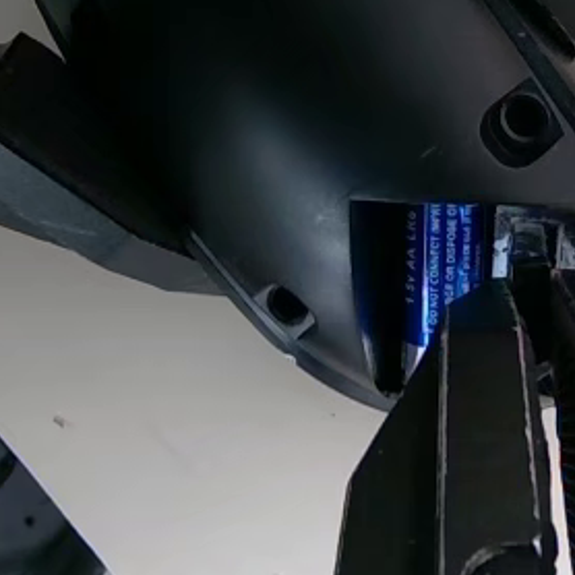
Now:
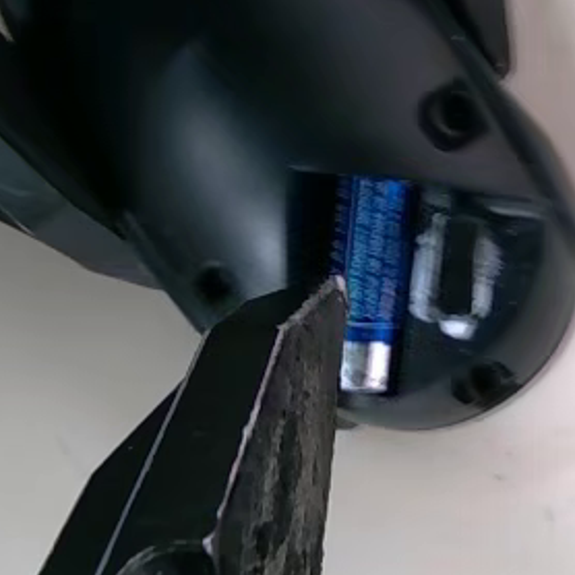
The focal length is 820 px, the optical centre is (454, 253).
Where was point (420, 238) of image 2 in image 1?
[499, 244]
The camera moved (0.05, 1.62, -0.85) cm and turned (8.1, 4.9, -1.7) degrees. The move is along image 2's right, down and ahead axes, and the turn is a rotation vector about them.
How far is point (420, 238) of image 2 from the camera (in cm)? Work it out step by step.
Match in image 1: (499, 244)
Lens distortion: small
With the camera's turn undone = (499, 244) rotated by (-8.1, -4.9, 1.7) degrees = (427, 361)
Disparity in y = 361 − 238 = 123 px
Pixels from centre = 361 − 253 = 108 px
Depth = (focal length × move down − pixels from centre × move ahead) / disparity = (820 × 1.62 − 108 × (-0.85)) / 123 = (1328.4 − (-91.8)) / 123 = 1420.2 / 123 = 11.5 cm
